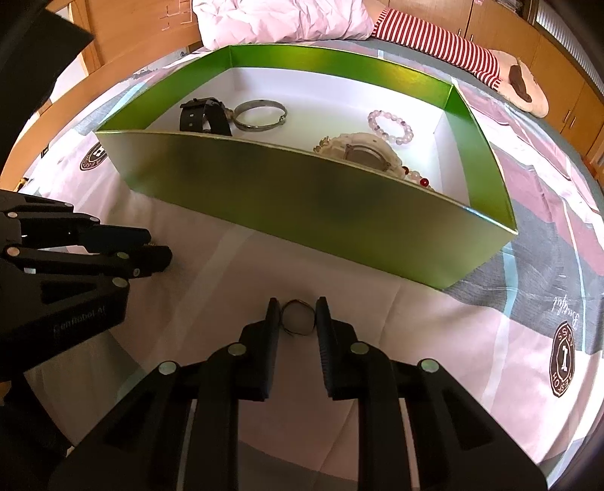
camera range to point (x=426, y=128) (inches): 8.7
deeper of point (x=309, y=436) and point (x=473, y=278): point (x=473, y=278)
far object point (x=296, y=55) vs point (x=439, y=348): point (x=296, y=55)
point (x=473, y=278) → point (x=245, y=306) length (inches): 6.3
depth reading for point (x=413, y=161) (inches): 7.5
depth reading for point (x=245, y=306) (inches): 5.0
